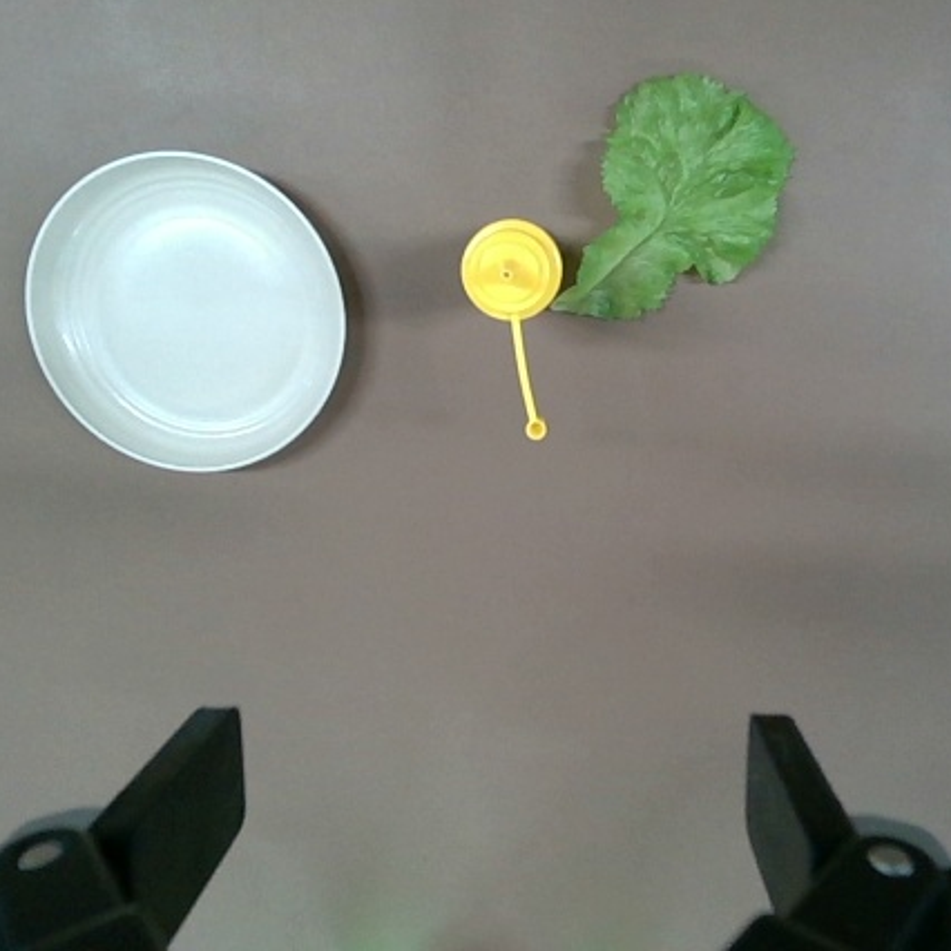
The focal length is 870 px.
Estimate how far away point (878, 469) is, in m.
0.572
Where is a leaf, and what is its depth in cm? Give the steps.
Pixel: (695, 159)
Edge pixels: (650, 308), (722, 85)
Span in the image = √((722 - 650)² + (308 - 85)²) = 234 px
True span ≈ 14.0 cm
Depth = focal length · true span / span in the image = 870 · 14.0 / 234 = 52.1 cm
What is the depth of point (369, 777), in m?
0.629
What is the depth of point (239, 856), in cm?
64.5
